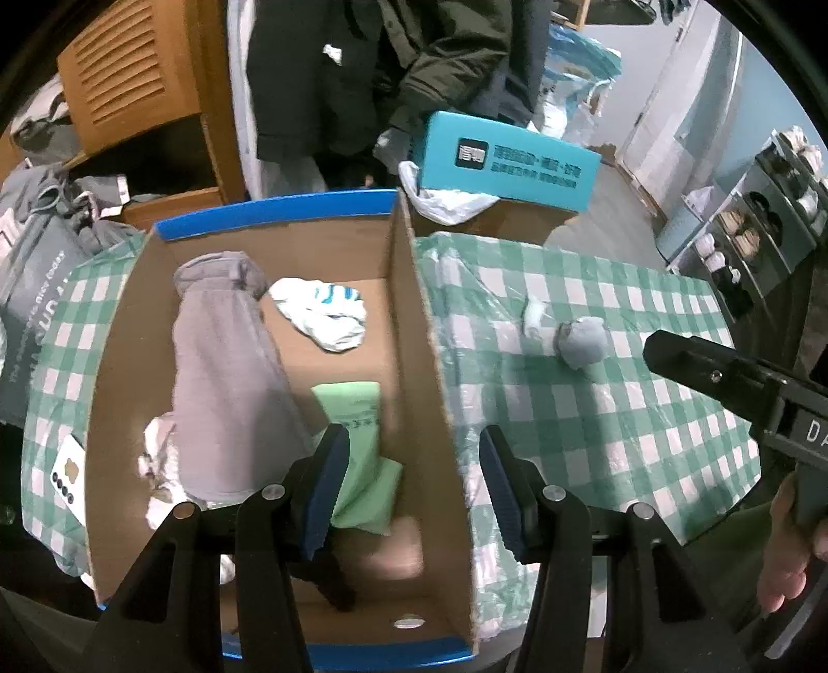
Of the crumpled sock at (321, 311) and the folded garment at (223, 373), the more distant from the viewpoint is the crumpled sock.
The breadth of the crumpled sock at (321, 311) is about 5.0 centimeters.
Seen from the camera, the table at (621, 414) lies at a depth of 30.3 centimeters.
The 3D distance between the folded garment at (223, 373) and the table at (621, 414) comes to 40.3 centimeters.
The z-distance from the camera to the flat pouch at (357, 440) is 23.3 centimeters.
